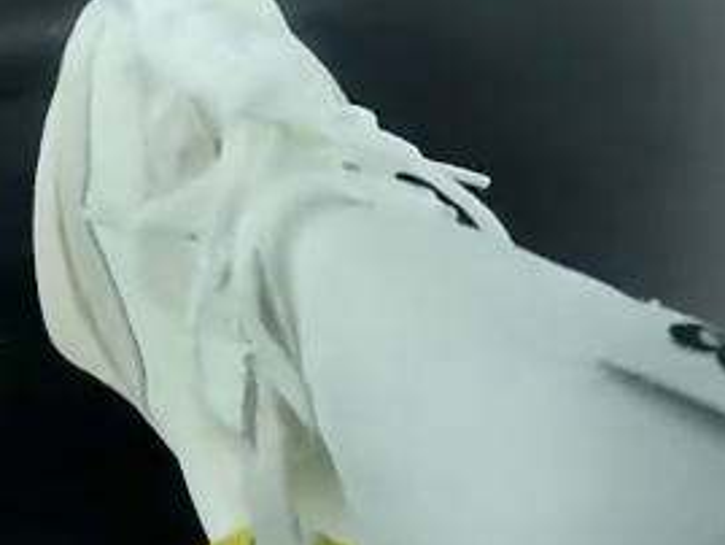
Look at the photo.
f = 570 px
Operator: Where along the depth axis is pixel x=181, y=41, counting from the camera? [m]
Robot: Maybe 0.146 meters.
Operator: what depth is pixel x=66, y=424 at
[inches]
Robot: The camera is 6.7 inches from pixel x=66, y=424.
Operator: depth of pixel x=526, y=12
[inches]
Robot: 9.9 inches from the camera.
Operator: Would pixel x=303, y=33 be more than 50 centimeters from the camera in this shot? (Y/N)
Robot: N
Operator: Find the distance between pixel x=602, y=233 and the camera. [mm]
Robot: Its depth is about 249 millimeters.
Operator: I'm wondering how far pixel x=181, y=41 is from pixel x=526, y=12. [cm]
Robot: 18.2 centimeters or so.
